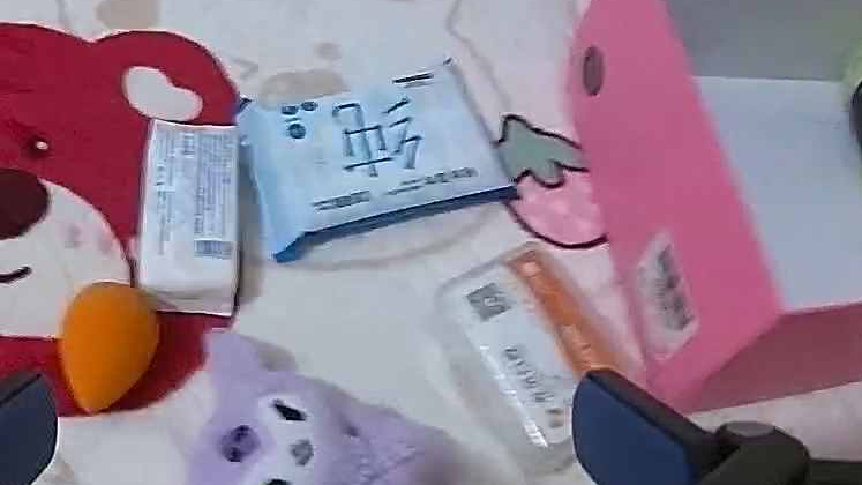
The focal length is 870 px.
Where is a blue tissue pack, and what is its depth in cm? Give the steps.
Pixel: (382, 150)
Endpoints: (251, 185), (480, 120)
Span in the image = √((480 - 251)² + (185 - 120)²) = 238 px
Actual span ≈ 11.8 cm
Distance = focal length × actual span / span in the image = 870 × 11.8 / 238 = 43.1 cm
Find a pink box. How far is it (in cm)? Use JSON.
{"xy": [766, 275], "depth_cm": 27.5}
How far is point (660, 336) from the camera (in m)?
0.35
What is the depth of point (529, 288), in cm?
36.0
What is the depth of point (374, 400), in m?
0.35
